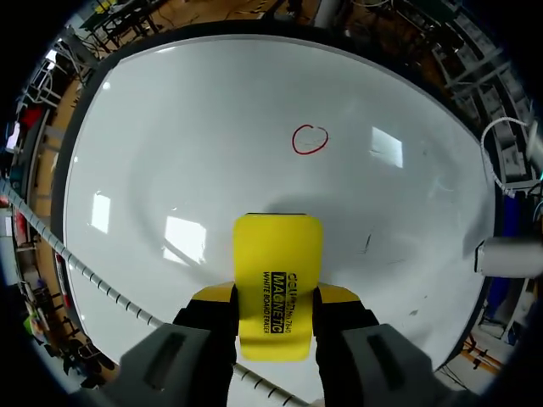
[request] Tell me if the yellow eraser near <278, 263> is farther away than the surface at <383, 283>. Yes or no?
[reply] No.
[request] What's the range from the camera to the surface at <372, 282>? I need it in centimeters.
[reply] 15.1 centimeters.
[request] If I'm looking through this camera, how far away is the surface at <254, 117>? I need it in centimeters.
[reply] 15.1 centimeters.
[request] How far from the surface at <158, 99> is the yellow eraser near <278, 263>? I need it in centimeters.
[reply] 21.7 centimeters.
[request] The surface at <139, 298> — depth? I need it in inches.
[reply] 5.5 inches.
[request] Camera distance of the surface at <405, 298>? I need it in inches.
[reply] 6.0 inches.
